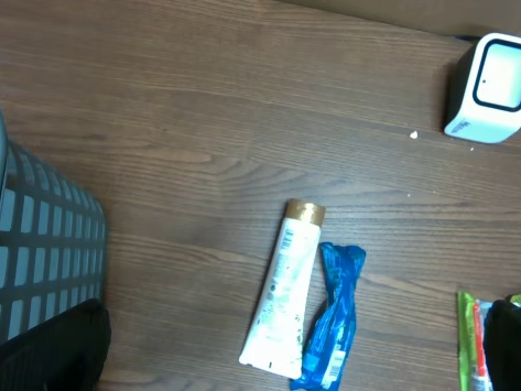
How far in front of the end effector tip, along its axis, is the tube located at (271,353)? Use inches.
Answer: 9
How far in front of the end effector tip, along its axis, is the grey basket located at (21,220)? Use inches.
Answer: 5
The grey basket, left of the hand or right of it?
Answer: left
Does the hand have to go higher or lower in its camera image to point at the tube?
Answer: down
